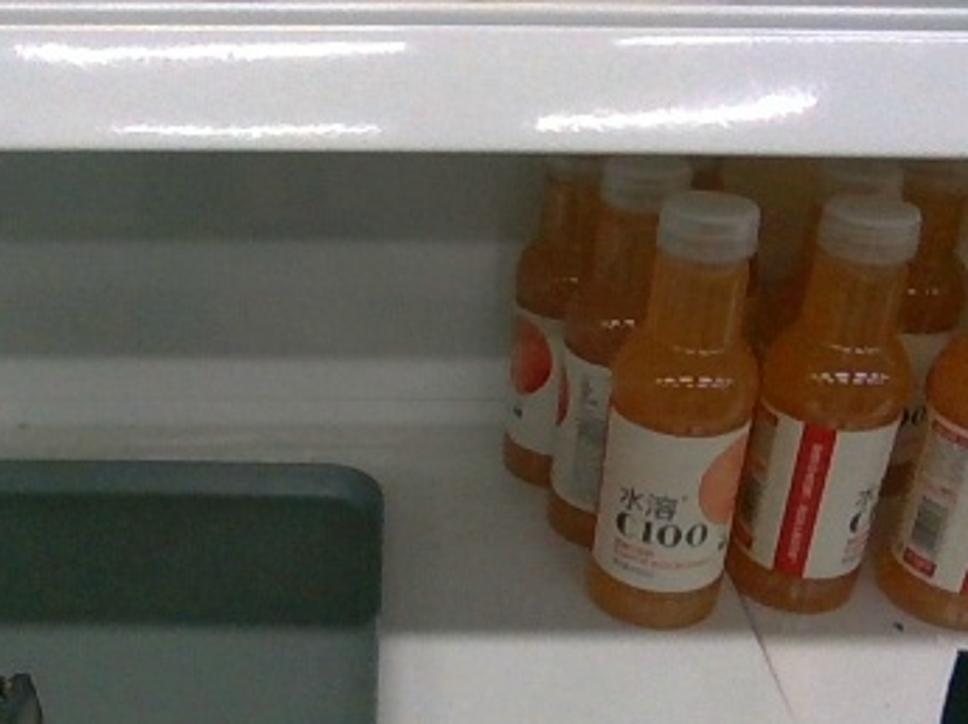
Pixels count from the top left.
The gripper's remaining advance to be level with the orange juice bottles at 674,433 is 34.0 centimetres.
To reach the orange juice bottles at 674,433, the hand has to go right.
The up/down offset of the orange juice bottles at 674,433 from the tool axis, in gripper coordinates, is 16.1 centimetres down.
